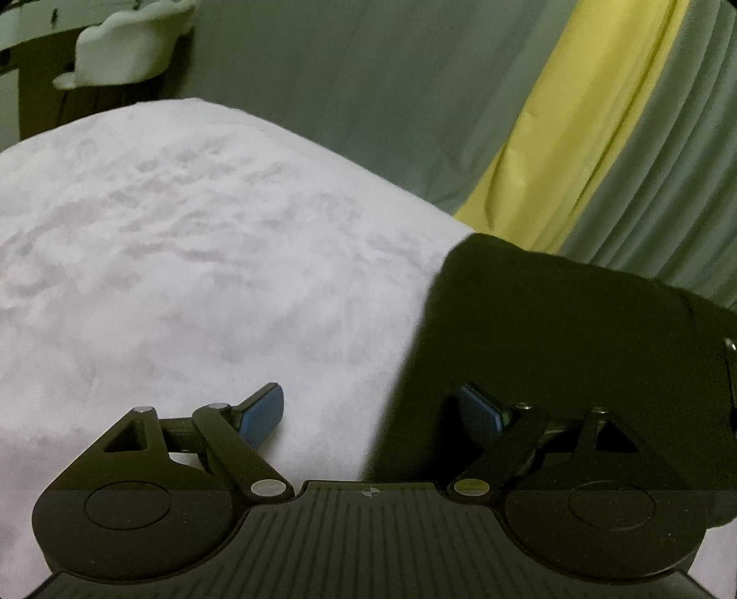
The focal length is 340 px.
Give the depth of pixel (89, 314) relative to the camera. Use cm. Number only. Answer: 17.6
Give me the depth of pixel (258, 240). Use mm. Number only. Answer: 286
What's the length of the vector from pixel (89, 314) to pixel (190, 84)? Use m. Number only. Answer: 1.393
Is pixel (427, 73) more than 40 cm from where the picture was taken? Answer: Yes
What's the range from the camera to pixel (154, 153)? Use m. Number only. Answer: 0.307
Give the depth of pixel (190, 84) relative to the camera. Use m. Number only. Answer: 1.052
